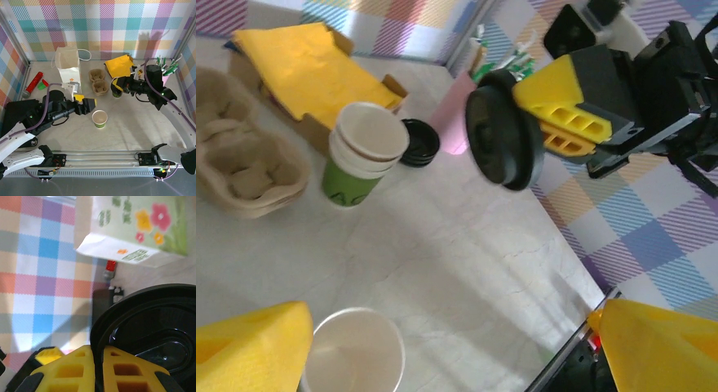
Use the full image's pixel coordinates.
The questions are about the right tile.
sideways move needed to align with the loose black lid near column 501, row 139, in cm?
My estimate is 3 cm right.
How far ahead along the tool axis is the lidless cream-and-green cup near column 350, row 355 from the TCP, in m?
0.18 m in the pointing direction.
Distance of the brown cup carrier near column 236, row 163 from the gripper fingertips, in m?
My estimate: 0.40 m.
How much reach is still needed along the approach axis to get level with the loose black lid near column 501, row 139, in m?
Around 0.13 m to go.
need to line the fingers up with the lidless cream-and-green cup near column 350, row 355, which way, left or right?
Left for the lidless cream-and-green cup near column 350, row 355.
